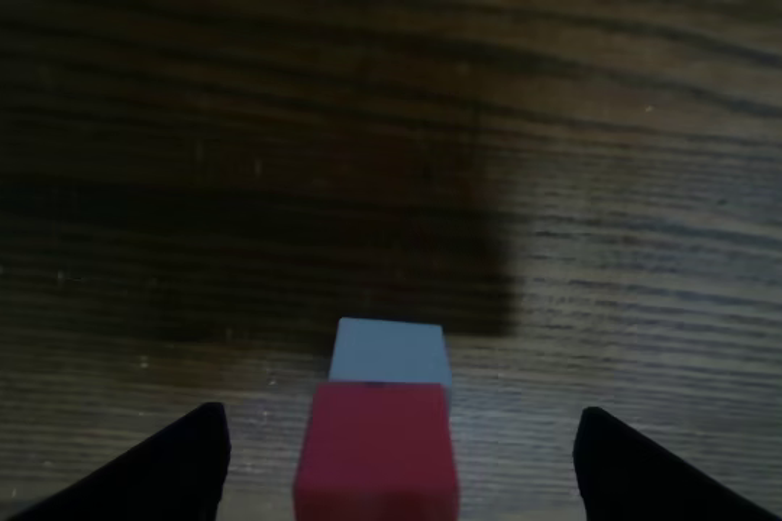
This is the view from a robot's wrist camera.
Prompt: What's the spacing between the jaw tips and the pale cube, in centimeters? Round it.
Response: 2 cm

